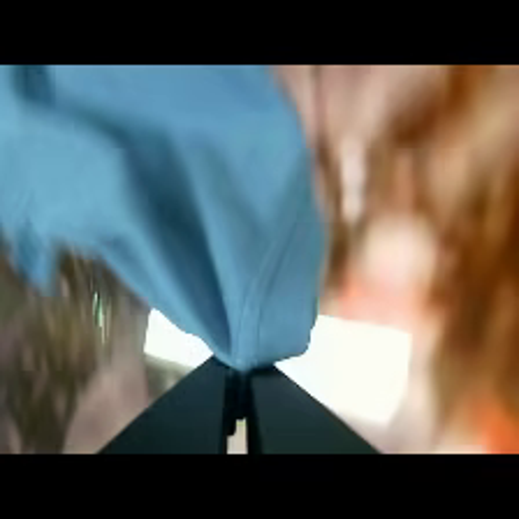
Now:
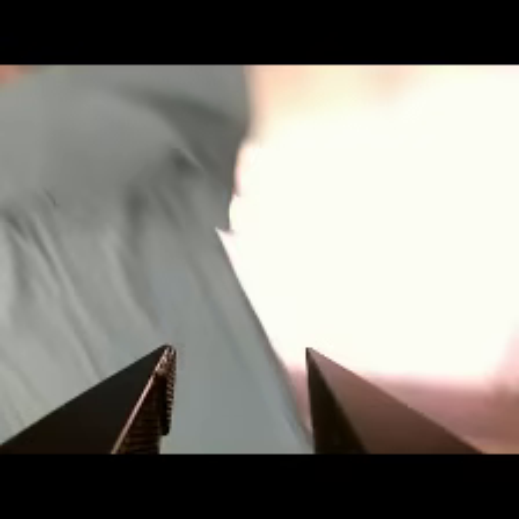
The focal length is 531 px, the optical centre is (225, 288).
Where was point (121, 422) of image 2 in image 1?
on the gripper
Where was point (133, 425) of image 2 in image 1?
on the gripper
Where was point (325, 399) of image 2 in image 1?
on the gripper
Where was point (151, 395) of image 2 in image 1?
on the gripper
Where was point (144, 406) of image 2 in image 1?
on the gripper
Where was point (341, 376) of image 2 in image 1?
on the gripper
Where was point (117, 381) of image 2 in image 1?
on the gripper
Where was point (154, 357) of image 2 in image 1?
on the gripper
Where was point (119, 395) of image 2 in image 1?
on the gripper
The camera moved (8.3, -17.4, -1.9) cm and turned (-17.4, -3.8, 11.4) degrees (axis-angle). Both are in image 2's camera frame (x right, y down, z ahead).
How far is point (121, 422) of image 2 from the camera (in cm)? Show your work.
Match in image 1: it moves with the camera, so can't triangulate
Depth ≈ 11.4 cm
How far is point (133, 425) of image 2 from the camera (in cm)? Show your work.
Match in image 1: it moves with the camera, so can't triangulate
Depth ≈ 12.2 cm
